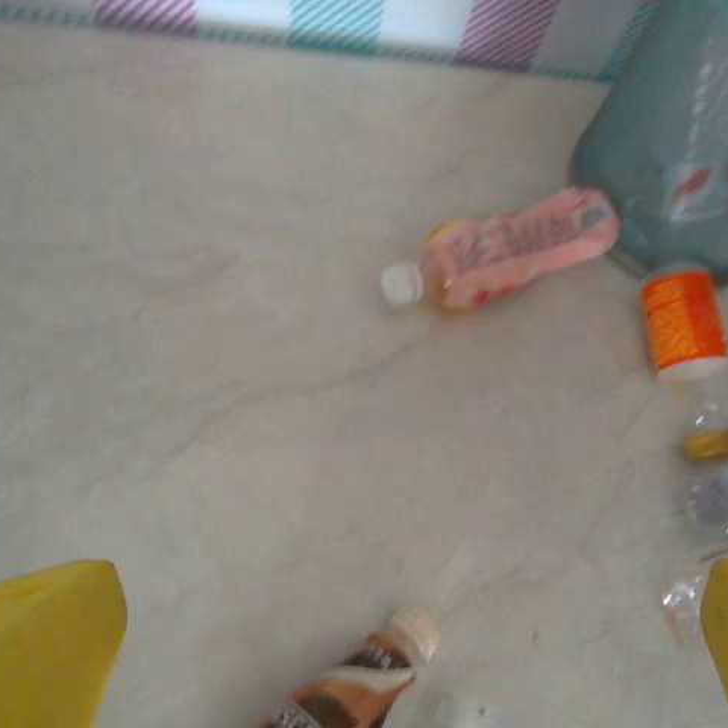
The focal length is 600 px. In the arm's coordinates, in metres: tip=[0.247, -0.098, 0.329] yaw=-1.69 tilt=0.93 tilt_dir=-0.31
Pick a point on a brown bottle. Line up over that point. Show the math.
Brown bottle: pixel (364, 675)
Going straight down, the gripper lands at: (282, 637)
Gap right in the picture ≈ 0.046 m
Gap up in the picture ≈ -0.021 m
Picture right, in the arm's axes = (cos(yaw), sin(yaw)) = (cos(-1.69), sin(-1.69)) = (-0.119, -0.993)
Picture up, in the arm's axes = (-sin(yaw), cos(yaw)) = (0.993, -0.119)
Move = gap right × picture right + gap up × picture up = 0.046 × (-0.119, -0.993) + (-0.021) × (0.993, -0.119) = (-0.026, -0.043) m
New position = tip + move = (0.247, -0.098) + (-0.026, -0.043) = (0.221, -0.141) m
Length of the move = √((-0.026)² + (-0.043)²) = 0.050 m
Lined up to begin with (within 0.02 m)? 0.050 ≥ 0.02, so no
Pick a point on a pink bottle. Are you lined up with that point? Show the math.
Pink bottle: pixel (516, 251)
Going straight down, the gripper lands at: (282, 637)
Gap right in the picture ≈ 0.149 m
Gap up in the picture ≈ 0.269 m
Picture right, in the arm's axes = (cos(yaw), sin(yaw)) = (cos(-1.69), sin(-1.69)) = (-0.119, -0.993)
Picture up, in the arm's axes = (-sin(yaw), cos(yaw)) = (0.993, -0.119)
Move = gap right × picture right + gap up × picture up = 0.149 × (-0.119, -0.993) + 0.269 × (0.993, -0.119) = (0.249, -0.180) m
New position = tip + move = (0.247, -0.098) + (0.249, -0.180) = (0.496, -0.278) m
Length of the move = √(0.249² + (-0.180)²) = 0.307 m
Lined up (within 0.02 m)? 0.307 ≥ 0.02, so no
